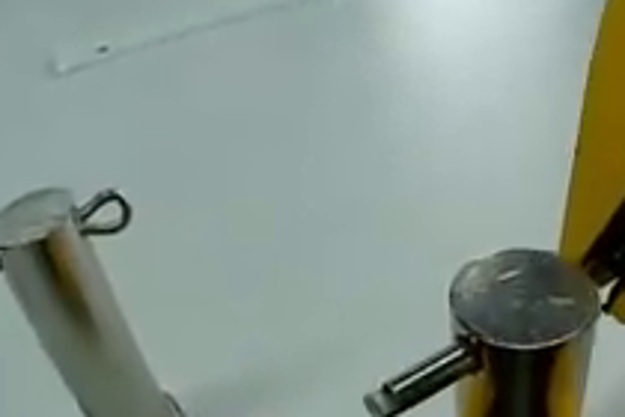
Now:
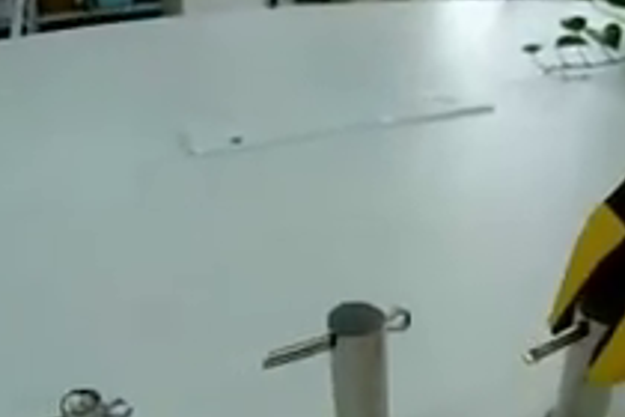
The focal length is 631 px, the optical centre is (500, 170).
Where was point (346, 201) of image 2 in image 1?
[209, 91]
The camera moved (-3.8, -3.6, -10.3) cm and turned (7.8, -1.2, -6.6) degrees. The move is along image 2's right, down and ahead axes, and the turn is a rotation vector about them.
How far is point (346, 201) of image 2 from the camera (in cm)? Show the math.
Same point in image 1: (209, 91)
Lens distortion: too large to triangulate
Depth by eye ~ 40.9 cm
